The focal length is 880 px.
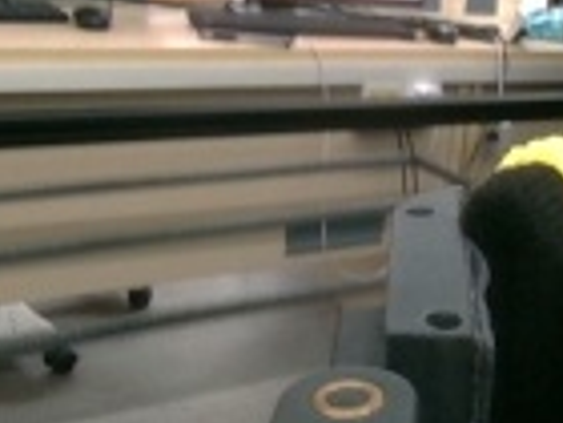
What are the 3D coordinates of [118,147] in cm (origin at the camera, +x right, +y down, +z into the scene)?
(-25.6, -10.5, 147.8)

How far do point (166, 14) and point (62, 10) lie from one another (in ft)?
0.752

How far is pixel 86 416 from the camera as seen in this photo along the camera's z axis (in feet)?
5.711

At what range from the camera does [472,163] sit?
5.752ft

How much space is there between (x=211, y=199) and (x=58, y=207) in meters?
0.255

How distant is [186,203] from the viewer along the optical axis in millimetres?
1559

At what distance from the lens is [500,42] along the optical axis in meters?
1.767

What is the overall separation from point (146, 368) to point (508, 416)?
1883 mm

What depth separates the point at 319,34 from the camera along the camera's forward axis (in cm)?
168.3

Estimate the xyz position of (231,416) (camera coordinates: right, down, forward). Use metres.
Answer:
(-0.091, 0.401, 1.747)

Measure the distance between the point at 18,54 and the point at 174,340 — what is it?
87.6 cm

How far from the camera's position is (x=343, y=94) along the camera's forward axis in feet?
5.191

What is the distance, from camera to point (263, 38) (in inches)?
63.95

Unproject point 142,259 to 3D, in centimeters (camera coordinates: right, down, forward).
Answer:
(-23.0, 8.3, 155.9)

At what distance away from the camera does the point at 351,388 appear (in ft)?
0.237

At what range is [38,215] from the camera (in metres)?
1.461
